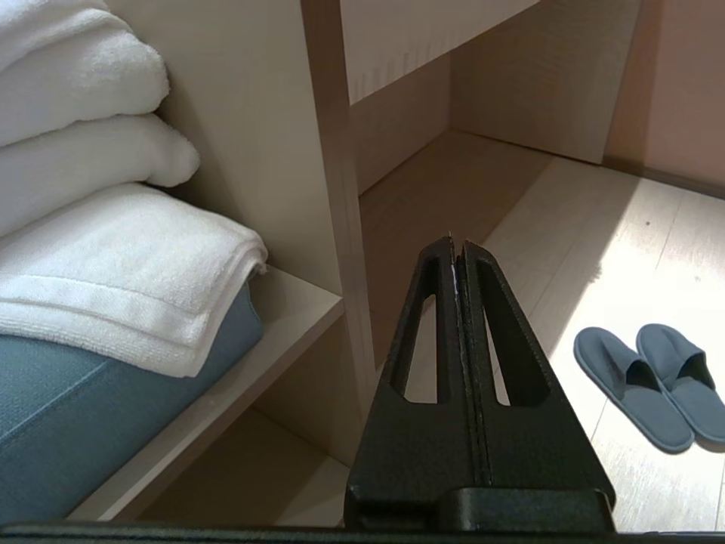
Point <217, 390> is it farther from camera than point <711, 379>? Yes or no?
No.
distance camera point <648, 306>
0.997 m.
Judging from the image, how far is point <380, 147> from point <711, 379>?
0.986 m.
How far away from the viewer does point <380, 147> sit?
1.398 m.
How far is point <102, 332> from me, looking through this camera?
0.319 m.
